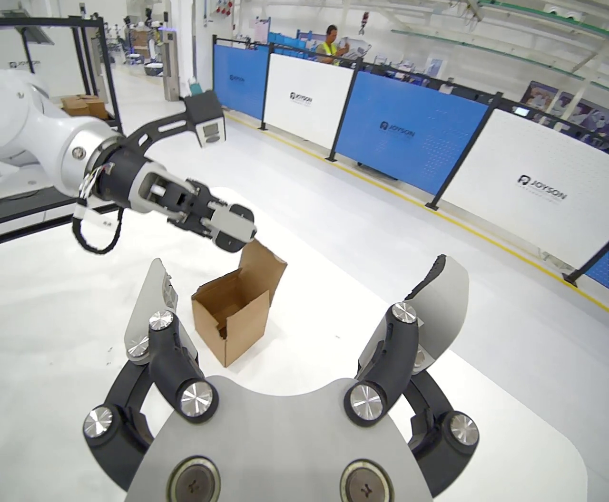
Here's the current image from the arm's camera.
more remote of point column 229, row 145 and point column 325, row 210 = point column 229, row 145
point column 459, row 67 depth from viewpoint (metres) = 3.5
camera range to point column 377, row 139 (metres) = 2.4
point column 71, row 475 depth (from camera) (metres) = 0.2
Euclidean point column 225, row 17–point column 325, row 210 (metres) = 3.3
range to point column 225, row 17 (metres) = 3.0
point column 459, row 67 → point column 71, row 475 length (metres) = 5.4
